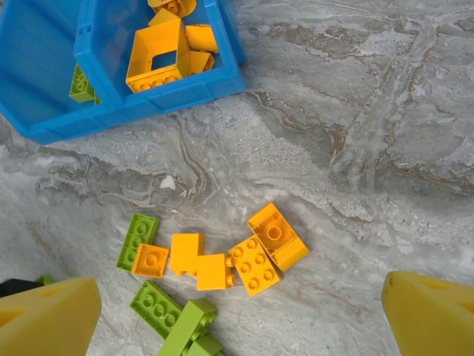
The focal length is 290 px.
To place the blue tray at (178,97) at the legos, the robot would have to move it horizontally to the right in the image.
In image terms, the vertical direction the legos must move to reach the blue tray at (178,97) is up.
